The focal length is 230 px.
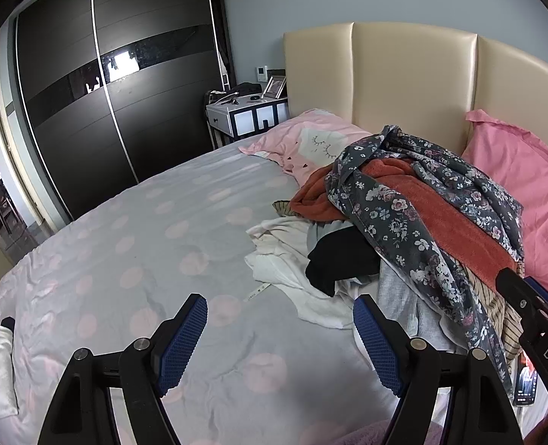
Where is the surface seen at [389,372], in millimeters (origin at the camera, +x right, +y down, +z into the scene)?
(44, 57, 67)

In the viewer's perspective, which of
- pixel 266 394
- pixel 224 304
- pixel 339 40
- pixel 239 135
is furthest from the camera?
pixel 239 135

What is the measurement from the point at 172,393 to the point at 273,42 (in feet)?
5.416

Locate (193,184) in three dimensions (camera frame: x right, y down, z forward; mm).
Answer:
(-298, -142, 820)

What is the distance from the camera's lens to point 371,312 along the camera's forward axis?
0.323 ft

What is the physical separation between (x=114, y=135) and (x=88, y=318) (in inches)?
60.58

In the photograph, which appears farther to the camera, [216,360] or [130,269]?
[130,269]

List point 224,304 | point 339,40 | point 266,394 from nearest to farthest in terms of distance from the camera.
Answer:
point 266,394
point 224,304
point 339,40

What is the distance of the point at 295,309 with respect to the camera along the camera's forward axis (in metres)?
0.409

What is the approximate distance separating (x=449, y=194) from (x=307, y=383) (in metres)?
0.392

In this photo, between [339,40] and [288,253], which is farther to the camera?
[339,40]

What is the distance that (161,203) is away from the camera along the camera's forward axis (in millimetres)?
752

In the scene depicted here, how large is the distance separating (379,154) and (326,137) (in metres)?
0.381

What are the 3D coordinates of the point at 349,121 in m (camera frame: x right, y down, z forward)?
(0.311, -0.423, 0.874)

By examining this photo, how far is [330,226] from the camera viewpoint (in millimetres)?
423

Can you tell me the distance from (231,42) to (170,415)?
7.103ft

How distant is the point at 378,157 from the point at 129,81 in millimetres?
1782

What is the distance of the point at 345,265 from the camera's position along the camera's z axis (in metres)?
0.344

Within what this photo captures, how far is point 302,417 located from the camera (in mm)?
257

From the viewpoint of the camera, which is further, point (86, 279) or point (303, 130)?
point (303, 130)

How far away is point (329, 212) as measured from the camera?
421 mm

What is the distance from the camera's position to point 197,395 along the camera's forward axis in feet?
0.959

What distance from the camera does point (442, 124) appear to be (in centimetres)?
53.5
